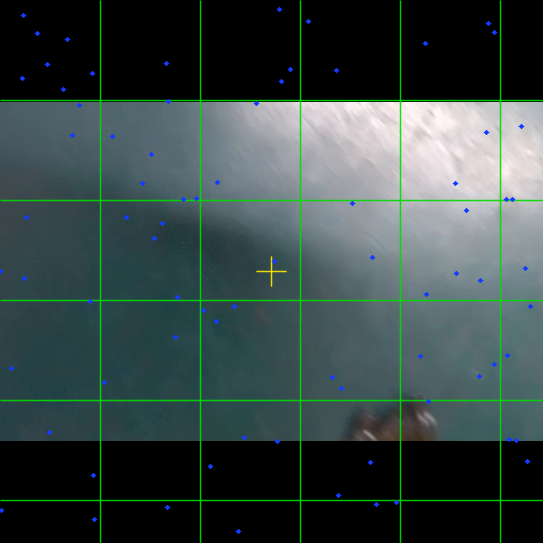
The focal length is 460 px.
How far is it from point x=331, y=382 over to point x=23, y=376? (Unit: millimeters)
Approx. 94 millimeters.
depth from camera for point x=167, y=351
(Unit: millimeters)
Approx. 170 millimeters.
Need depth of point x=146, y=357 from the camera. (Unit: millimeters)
Approx. 170 millimeters.
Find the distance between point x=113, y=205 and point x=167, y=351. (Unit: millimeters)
Approx. 49 millimeters.
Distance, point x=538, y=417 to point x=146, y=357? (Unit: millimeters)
Approx. 145 millimeters.
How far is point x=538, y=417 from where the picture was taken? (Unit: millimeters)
Approx. 164 millimeters.
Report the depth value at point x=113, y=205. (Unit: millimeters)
Approx. 175 millimeters.
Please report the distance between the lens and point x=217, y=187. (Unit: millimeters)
Approx. 175 millimeters.
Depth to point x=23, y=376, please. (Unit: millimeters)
Approx. 170 millimeters.
